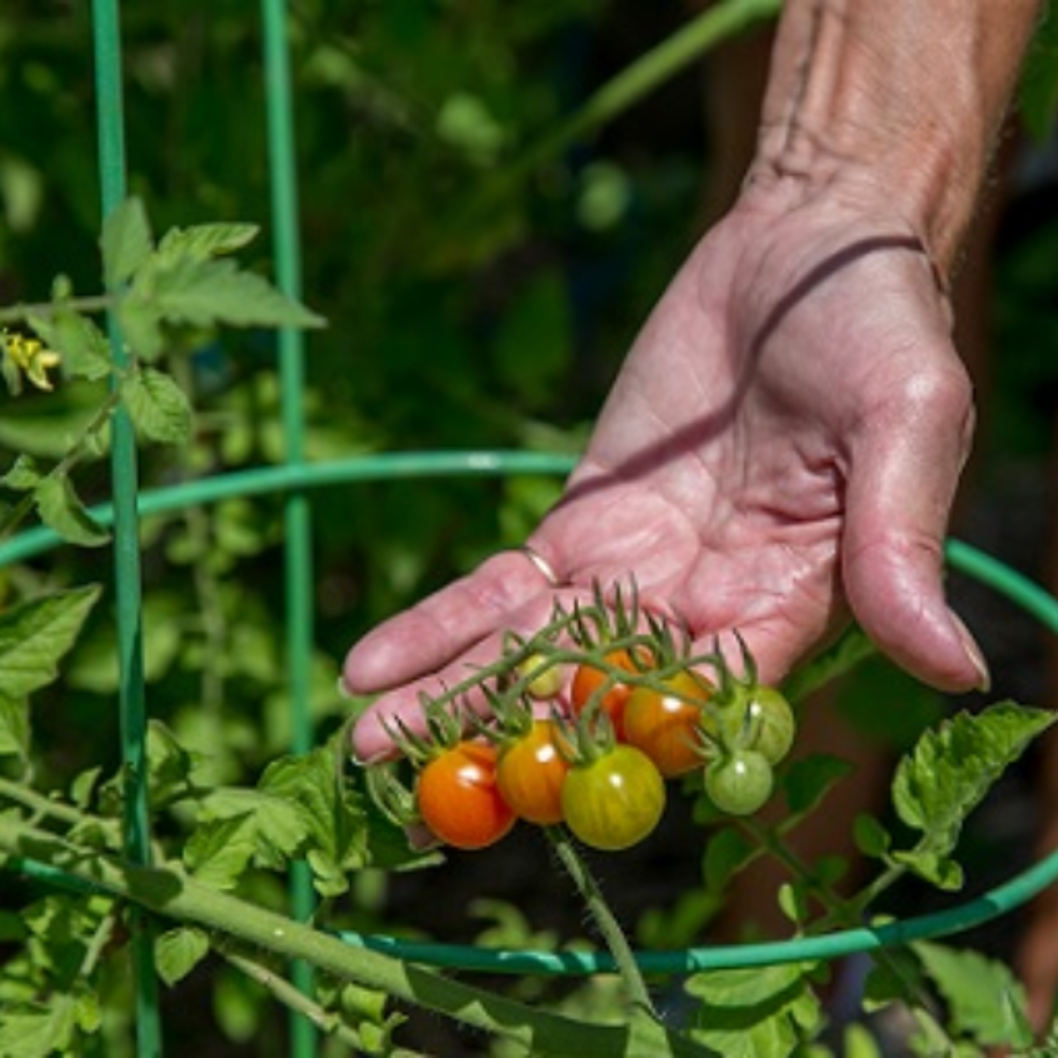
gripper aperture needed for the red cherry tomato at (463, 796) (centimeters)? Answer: Probably around 2.5 centimeters.
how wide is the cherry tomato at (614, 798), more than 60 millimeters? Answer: no
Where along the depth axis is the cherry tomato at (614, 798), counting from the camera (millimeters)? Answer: It's about 878 millimeters away.
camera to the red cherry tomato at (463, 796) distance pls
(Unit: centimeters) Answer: Looks like 90.7 centimeters.
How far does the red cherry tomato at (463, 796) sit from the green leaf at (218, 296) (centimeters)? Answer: Around 15.0 centimeters.
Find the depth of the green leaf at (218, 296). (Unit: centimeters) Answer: The camera is 82.6 centimeters from the green leaf at (218, 296).
